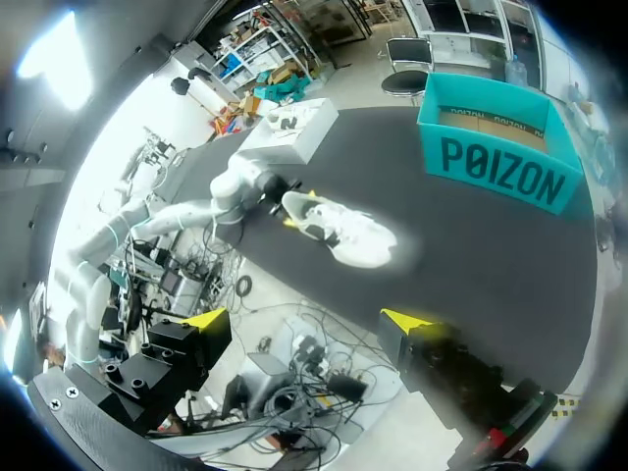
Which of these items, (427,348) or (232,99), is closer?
(427,348)

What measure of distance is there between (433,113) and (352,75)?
3050mm

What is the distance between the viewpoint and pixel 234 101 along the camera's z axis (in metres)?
4.12

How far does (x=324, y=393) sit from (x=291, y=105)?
1442 mm

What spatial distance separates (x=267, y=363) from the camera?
1.02 meters

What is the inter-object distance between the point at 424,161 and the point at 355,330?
2.911ft

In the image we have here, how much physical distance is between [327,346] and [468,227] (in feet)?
3.13

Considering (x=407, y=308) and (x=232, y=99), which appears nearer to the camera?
(x=407, y=308)

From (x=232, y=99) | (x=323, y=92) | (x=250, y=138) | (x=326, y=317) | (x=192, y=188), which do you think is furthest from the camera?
(x=232, y=99)

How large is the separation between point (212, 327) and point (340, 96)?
9.893ft

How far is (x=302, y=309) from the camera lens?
1252 millimetres

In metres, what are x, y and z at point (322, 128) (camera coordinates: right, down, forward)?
(0.056, -0.408, 0.695)

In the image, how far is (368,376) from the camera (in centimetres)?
84.9

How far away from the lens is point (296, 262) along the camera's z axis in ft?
1.79

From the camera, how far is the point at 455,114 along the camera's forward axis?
43.9cm

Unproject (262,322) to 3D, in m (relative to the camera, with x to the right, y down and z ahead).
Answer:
(-0.340, 0.641, 1.459)

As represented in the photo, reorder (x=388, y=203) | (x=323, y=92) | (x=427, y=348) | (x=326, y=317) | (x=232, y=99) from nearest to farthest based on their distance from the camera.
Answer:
1. (x=427, y=348)
2. (x=388, y=203)
3. (x=326, y=317)
4. (x=323, y=92)
5. (x=232, y=99)

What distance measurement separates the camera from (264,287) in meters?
1.60

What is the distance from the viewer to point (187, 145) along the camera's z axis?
3877mm

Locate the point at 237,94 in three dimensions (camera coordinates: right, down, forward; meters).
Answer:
(-1.690, -3.493, 3.977)

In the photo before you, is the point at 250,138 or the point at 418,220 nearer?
the point at 418,220

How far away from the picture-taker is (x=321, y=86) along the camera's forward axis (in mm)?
2729

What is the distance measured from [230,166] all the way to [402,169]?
1.859 feet
